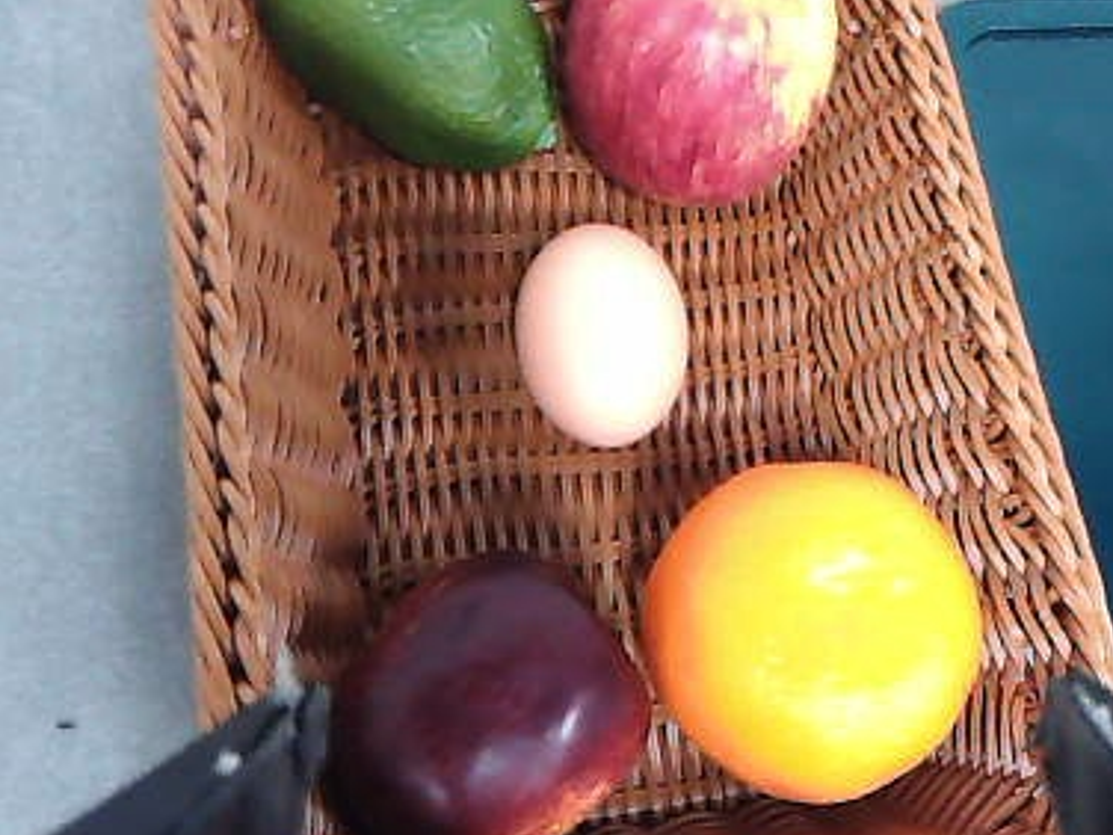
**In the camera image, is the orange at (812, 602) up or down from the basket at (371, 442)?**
down

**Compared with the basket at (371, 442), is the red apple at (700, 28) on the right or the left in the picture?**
right

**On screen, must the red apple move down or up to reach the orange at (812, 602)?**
down

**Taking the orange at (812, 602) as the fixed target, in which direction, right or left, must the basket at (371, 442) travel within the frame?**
right

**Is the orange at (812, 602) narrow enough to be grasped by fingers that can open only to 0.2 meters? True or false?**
true

